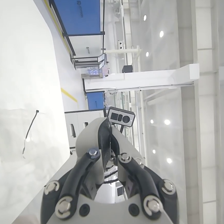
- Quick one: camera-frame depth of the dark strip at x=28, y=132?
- 0.3 m
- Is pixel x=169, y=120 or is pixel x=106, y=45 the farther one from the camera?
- Pixel x=106, y=45
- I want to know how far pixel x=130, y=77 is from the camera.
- 3.1 m
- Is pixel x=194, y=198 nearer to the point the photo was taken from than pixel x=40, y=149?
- No
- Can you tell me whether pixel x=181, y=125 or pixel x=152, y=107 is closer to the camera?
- Pixel x=181, y=125
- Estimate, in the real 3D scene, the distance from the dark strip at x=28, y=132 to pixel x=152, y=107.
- 4.6 m
